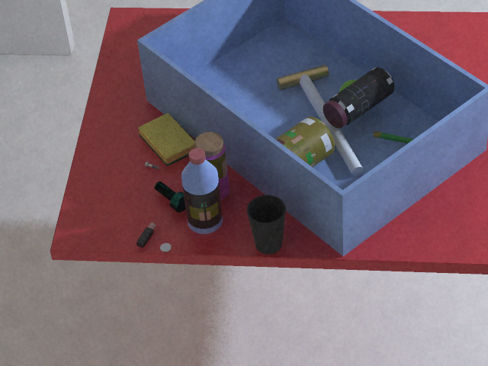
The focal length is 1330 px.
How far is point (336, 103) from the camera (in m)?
2.645
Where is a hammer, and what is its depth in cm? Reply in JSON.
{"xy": [318, 107], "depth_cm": 275.4}
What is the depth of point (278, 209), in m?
2.502
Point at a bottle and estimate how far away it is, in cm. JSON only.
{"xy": [201, 194], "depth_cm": 248.8}
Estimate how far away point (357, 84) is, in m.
2.674
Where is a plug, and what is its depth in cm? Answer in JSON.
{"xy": [146, 235], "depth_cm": 256.1}
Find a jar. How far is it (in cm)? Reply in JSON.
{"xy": [358, 97], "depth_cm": 265.5}
